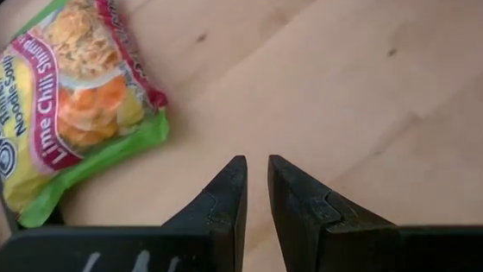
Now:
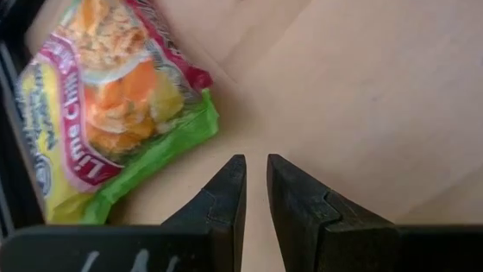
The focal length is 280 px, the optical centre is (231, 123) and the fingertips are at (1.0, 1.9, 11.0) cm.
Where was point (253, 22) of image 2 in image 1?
[205, 60]
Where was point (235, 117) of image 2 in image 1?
[180, 131]
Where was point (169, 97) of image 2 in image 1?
[133, 108]
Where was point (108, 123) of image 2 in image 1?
[78, 122]
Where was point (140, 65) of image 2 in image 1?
[113, 80]
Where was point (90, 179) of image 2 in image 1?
[53, 164]
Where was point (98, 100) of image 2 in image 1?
[72, 102]
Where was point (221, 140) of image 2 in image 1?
[168, 146]
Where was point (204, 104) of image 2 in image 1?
[160, 118]
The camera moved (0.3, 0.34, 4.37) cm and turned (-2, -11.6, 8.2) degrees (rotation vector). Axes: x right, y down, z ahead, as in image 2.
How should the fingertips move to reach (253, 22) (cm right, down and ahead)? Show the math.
Match in image 1: (205, 60)
Lens distortion: small
Corrected for the turn = (205, 60) rotated by (2, 11.6, -8.2) degrees = (252, 50)
Disparity in y = 50 − 22 = 28 px
Pixels from centre = 50 − 123 = -73 px
Depth = (focal length × move down − pixels from centre × move ahead) ÷ disparity = (280 × 0.34 − (-73) × 4.37) ÷ 28 = (95.2 − (-319.01)) ÷ 28 = 414.21 ÷ 28 = 14.8 cm
Right of the camera = (x − centre x) × depth ÷ focal length = (253 − 231) × 14.8 ÷ 280 = 1.2 cm
Down from the camera = (y − centre y) × depth ÷ focal length = (22 − 123) × 14.8 ÷ 280 = -5.3 cm
Offset = (right, down, depth) − fingertips = (1.2, -5.3, 14.8) − (1.0, 1.9, 11.0) = (0.2, -7.2, 3.8) cm
Would closing now pinch that exact spot? no
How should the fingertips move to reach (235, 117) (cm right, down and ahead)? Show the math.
Match in image 1: (180, 131)
Lens distortion: small
Corrected for the turn = (180, 131) rotated by (2, 11.6, -8.2) degrees = (238, 124)
Disparity in y = 124 − 117 = 7 px, too small to triangulate
Estimated depth ≈ 13.5 cm
Right of the camera = (x − centre x) × depth ÷ focal length = (235 − 231) × 13.5 ÷ 280 = 0.2 cm
Down from the camera = (y − centre y) × depth ÷ focal length = (117 − 123) × 13.5 ÷ 280 = -0.3 cm
Offset = (right, down, depth) − fingertips = (0.2, -0.3, 13.5) − (1.0, 1.9, 11.0) = (-0.8, -2.2, 2.5) cm
Would closing now pinch that exact spot? no
